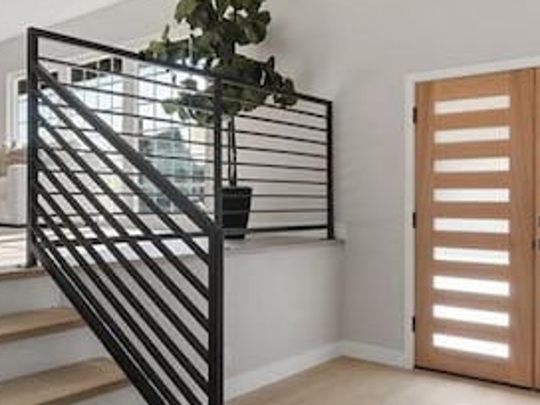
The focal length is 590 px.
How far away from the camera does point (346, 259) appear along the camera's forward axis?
4.51 meters

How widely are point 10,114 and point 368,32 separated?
558 cm

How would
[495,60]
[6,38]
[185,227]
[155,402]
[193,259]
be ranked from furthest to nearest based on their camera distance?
1. [6,38]
2. [185,227]
3. [495,60]
4. [193,259]
5. [155,402]

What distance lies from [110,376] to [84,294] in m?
0.36

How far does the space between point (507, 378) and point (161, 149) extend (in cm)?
372

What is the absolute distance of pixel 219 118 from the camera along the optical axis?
3258 mm

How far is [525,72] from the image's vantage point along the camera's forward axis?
3.76m

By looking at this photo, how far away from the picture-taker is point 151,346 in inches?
80.8

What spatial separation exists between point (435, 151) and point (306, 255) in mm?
1126

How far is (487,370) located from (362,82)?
216cm

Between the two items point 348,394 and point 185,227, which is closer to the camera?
point 348,394

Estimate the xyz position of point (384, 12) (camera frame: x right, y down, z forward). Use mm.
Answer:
(817, -1390, 4344)

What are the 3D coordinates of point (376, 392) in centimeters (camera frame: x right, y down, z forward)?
(63, 115, 367)

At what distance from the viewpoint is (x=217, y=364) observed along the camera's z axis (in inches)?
74.2

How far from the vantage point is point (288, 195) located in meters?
4.55

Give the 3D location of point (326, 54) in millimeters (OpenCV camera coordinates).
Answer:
(426, -1165, 4634)

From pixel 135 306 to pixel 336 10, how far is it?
3.25 m

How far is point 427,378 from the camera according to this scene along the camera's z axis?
4.00 metres

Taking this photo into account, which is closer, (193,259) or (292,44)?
(193,259)

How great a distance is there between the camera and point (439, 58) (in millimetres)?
4086

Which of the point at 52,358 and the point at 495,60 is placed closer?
the point at 52,358

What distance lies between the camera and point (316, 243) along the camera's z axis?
426cm

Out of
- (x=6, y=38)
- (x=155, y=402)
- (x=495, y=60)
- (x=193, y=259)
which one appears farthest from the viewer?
(x=6, y=38)
